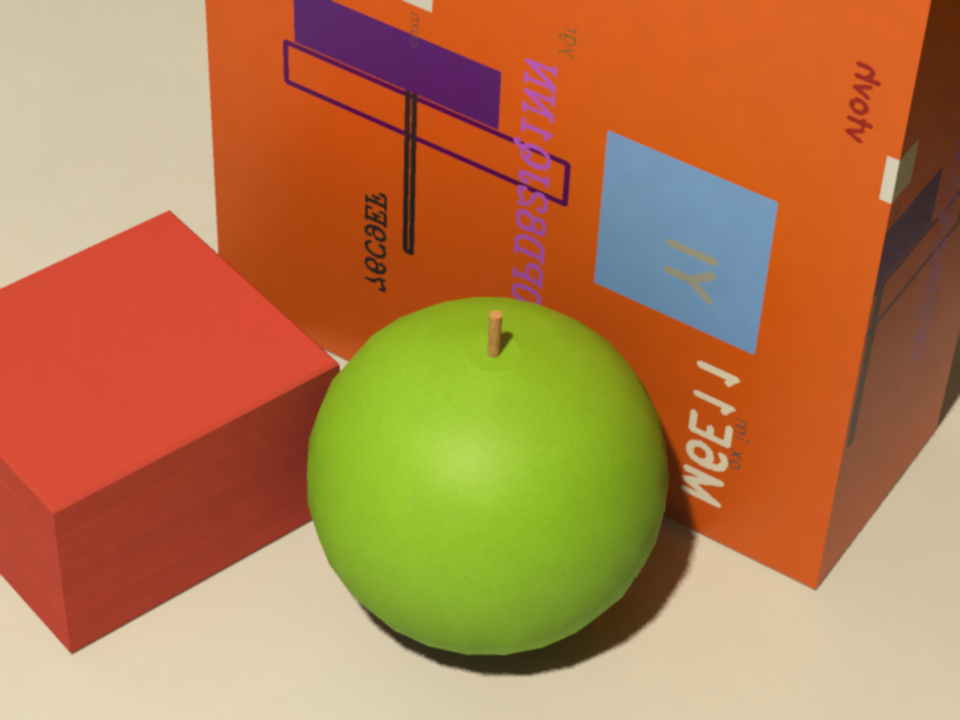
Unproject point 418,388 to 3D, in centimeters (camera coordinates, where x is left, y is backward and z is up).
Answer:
(1.2, -46.8, -0.5)

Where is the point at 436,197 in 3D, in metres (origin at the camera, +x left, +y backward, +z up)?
(0.009, -0.516, 0.035)

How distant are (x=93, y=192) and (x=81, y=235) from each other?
0.017 meters

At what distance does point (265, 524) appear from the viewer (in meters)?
0.519

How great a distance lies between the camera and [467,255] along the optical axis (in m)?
0.521

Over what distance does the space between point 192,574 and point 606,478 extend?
0.099m

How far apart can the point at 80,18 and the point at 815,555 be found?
269 mm

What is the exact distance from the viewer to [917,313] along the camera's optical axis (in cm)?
49.7

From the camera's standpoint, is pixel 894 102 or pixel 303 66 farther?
pixel 303 66

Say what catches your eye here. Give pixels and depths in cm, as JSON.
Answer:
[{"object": "box", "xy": [146, 426], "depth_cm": 48.8}]

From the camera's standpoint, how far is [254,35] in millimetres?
519

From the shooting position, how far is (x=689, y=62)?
0.454m

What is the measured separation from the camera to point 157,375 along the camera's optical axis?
49.9cm

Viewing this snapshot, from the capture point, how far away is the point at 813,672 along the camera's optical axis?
0.504 m

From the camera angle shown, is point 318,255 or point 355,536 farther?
point 318,255

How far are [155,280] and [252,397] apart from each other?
0.042 metres

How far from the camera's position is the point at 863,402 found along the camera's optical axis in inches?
19.24

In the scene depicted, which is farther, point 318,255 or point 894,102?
point 318,255
